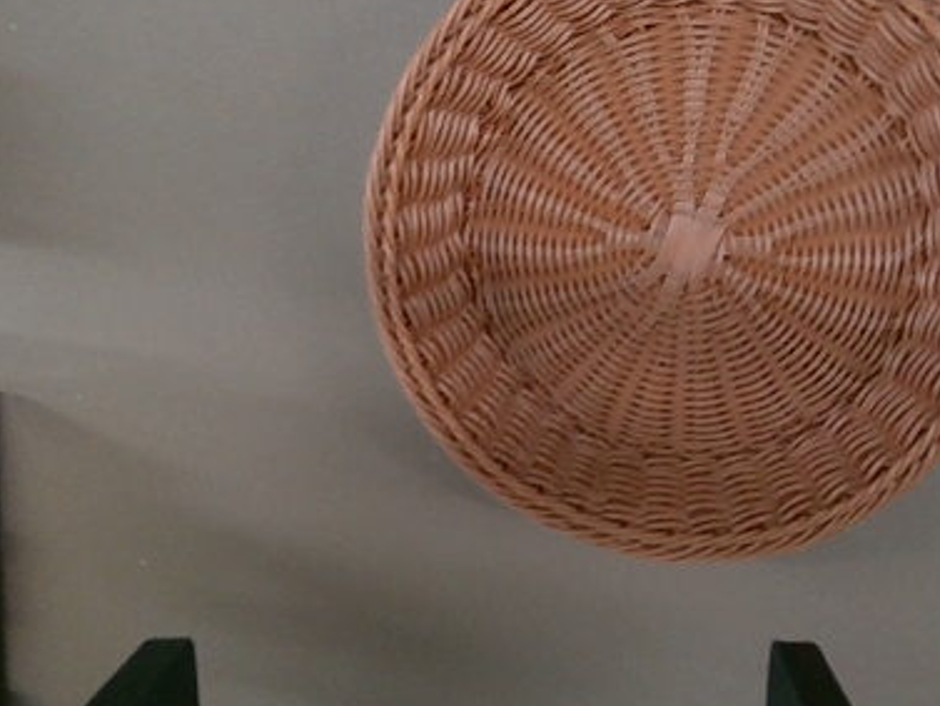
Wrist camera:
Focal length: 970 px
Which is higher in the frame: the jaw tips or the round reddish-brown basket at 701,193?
The round reddish-brown basket at 701,193
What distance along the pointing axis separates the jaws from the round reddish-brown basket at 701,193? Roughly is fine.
Approx. 32 centimetres
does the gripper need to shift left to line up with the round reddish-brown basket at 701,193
No
